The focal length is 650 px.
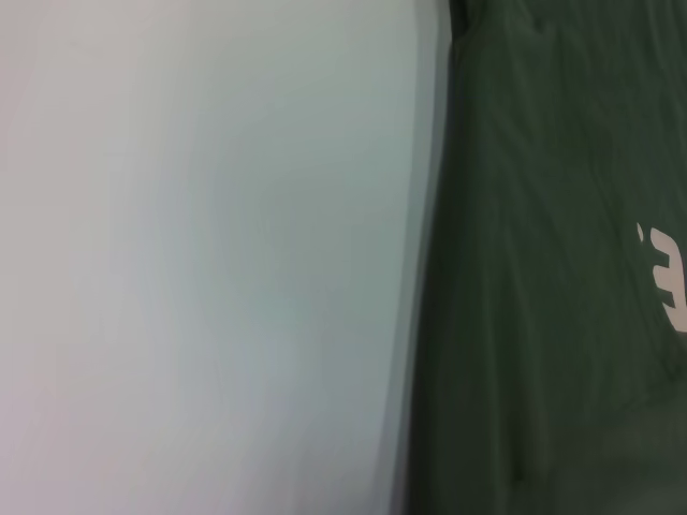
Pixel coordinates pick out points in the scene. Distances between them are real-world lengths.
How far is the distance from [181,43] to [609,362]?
8.52 inches

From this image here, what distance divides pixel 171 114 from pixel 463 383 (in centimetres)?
12.6

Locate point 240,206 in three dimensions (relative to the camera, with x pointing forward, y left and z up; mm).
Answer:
(188, 27, 16)

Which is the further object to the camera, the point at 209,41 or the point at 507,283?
the point at 507,283

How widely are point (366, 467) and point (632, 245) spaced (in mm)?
204

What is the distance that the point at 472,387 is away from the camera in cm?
22.0

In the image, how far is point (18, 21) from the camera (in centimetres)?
15.9

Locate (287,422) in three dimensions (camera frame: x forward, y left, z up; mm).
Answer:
(181, 14, -45)

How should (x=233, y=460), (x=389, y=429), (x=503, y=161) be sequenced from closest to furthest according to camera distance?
(x=233, y=460)
(x=389, y=429)
(x=503, y=161)

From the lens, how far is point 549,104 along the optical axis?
30.0 centimetres

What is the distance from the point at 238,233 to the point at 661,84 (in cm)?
32.0

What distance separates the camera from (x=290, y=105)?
8.21 inches

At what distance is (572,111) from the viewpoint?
315mm

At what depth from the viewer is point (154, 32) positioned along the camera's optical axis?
183mm

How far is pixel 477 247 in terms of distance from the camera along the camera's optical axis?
0.236m

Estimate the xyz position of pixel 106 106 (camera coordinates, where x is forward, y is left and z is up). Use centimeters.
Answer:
(16.9, 5.9, 4.0)

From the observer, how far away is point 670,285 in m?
0.350

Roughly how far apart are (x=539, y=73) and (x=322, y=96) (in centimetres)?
13.0

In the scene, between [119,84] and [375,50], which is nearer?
[119,84]

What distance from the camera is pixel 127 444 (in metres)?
0.153

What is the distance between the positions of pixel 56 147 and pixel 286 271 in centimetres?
7.0

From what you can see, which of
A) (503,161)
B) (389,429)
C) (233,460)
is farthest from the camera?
(503,161)

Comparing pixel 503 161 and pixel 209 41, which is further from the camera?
pixel 503 161
